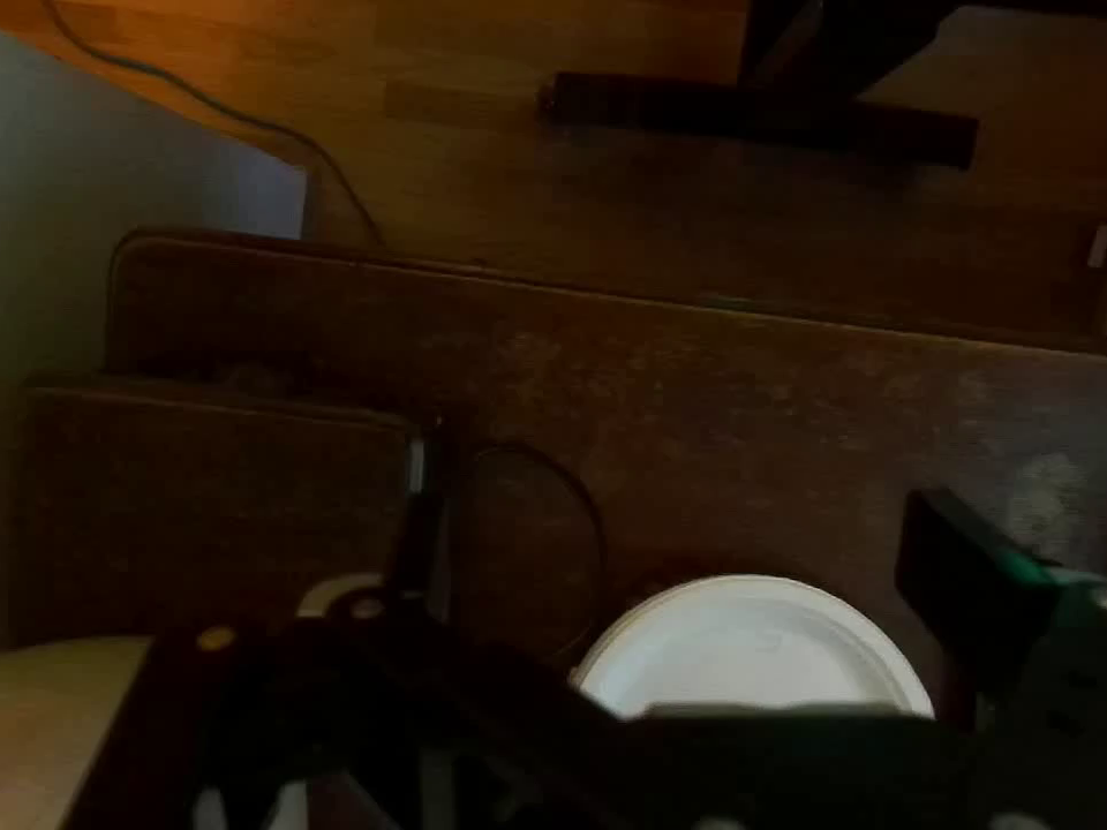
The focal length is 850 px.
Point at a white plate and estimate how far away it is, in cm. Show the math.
Location: (759, 646)
Edges: (592, 645), (896, 645)
Size in the image = 896 − 592 = 304 px
Real size ≈ 20.1 cm
Depth = focal length × real size ÷ size in the image = 850 × 20.1 ÷ 304 = 56.2 cm
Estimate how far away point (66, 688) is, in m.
0.396
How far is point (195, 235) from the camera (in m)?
0.609
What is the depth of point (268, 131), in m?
1.682
